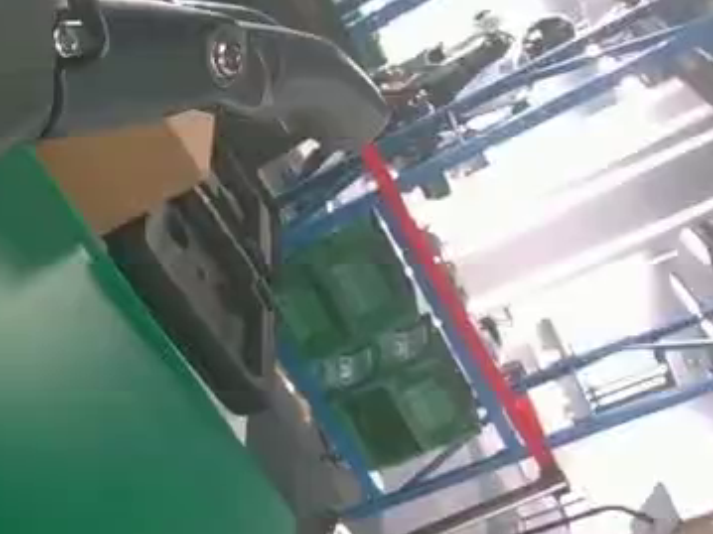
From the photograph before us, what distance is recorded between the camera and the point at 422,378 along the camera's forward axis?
269.7 centimetres

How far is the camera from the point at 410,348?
8.778ft

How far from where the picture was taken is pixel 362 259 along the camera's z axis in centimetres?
260.9

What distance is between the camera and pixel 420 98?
343.6 centimetres

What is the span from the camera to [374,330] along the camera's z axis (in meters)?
2.66
